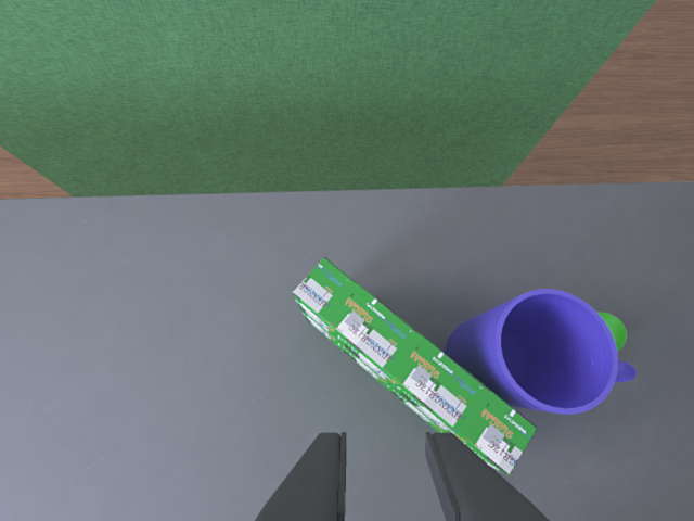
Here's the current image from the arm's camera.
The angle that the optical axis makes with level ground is 72 degrees.
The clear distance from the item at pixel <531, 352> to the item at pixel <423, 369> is 8 mm.
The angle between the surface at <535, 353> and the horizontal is 90 degrees.
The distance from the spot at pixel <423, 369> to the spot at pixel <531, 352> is 144 mm.
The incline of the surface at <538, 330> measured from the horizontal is 90 degrees.
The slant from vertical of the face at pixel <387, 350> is 90 degrees.
